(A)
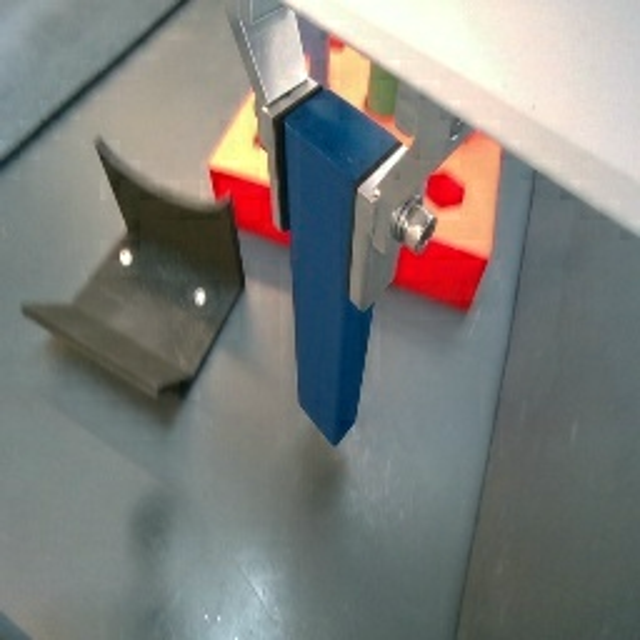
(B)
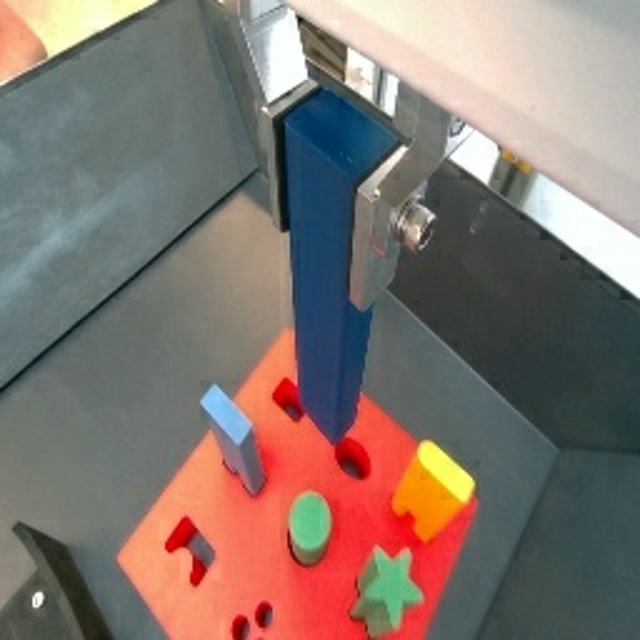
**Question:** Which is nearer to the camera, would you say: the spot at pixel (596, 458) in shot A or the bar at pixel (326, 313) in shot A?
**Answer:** the bar at pixel (326, 313) in shot A

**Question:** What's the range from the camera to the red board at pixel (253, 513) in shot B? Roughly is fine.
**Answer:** approx. 35 centimeters

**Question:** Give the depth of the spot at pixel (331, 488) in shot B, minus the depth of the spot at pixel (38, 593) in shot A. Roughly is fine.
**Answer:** 13 centimeters

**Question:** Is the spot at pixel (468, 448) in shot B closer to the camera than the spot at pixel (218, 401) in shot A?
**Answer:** no

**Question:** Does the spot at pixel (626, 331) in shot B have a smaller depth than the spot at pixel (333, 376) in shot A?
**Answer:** no

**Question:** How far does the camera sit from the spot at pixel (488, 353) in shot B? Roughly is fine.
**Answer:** approx. 44 centimeters

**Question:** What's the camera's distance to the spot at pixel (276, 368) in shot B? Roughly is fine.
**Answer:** approx. 41 centimeters

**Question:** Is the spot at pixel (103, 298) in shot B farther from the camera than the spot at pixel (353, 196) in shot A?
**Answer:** yes

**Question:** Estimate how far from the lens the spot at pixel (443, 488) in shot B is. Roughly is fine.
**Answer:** approx. 26 centimeters

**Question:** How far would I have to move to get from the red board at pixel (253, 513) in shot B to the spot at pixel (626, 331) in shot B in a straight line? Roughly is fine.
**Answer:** approx. 34 centimeters

